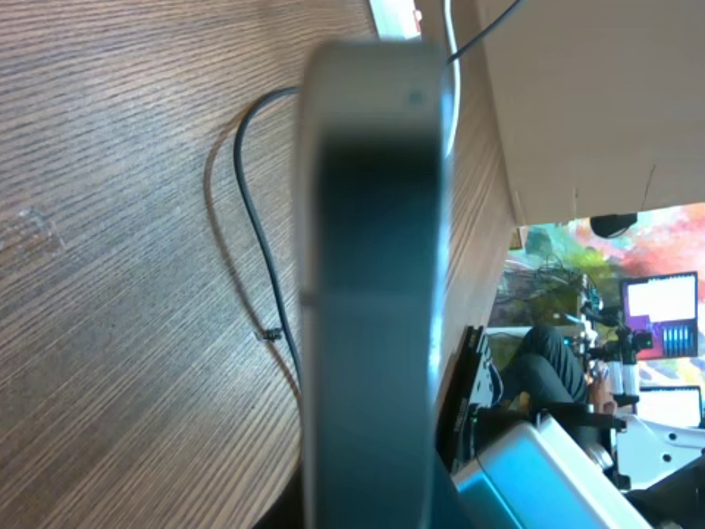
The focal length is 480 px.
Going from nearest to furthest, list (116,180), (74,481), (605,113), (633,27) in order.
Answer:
(74,481) → (116,180) → (633,27) → (605,113)

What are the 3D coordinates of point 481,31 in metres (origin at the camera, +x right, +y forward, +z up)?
(0.187, 0.681, 0.338)

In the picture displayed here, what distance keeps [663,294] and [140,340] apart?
2.431 m

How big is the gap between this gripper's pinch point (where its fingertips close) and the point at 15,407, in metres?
0.133

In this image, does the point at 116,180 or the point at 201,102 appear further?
the point at 201,102

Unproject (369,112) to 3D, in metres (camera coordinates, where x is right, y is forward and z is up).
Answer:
(0.002, 0.043, 0.014)

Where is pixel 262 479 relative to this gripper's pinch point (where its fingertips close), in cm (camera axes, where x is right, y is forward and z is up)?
(-5.2, 16.1, -8.1)

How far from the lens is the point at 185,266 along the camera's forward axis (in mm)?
225

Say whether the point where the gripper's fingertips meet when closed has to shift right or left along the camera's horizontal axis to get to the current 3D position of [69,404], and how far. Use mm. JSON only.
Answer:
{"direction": "left", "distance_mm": 106}

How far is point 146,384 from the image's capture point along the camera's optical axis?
0.664ft

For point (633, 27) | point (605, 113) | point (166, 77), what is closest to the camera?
point (166, 77)

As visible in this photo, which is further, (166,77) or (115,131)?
(166,77)

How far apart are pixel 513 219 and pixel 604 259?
1622 millimetres

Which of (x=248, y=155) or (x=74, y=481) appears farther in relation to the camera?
(x=248, y=155)

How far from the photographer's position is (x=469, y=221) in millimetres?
620

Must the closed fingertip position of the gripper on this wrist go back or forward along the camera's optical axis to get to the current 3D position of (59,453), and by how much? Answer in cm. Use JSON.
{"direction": "forward", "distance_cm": 7.6}

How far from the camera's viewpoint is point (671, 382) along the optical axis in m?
2.213

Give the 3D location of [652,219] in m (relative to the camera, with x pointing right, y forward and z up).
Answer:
(1.369, 2.092, 0.205)

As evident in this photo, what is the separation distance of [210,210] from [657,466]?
15.58 inches

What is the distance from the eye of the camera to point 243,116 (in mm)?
264

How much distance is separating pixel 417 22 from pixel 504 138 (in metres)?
0.423

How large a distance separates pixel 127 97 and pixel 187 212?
5.4 centimetres

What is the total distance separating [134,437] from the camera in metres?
0.196

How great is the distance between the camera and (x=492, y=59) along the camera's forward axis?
0.752 m

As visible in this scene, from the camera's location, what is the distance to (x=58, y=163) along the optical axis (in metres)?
0.178

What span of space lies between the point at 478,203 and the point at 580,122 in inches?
10.30

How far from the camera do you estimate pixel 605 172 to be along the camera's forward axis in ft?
2.570
